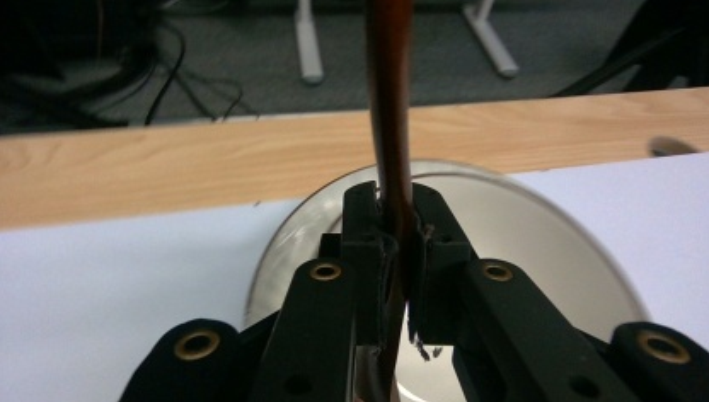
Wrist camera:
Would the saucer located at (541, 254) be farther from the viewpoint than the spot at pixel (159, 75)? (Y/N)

N.

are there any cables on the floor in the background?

yes, dark ones

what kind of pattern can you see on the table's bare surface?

it has a light wood grain pattern.

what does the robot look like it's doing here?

holding a brown stick-like thing over a dish

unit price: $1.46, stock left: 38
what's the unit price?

the unit price is $1.46.

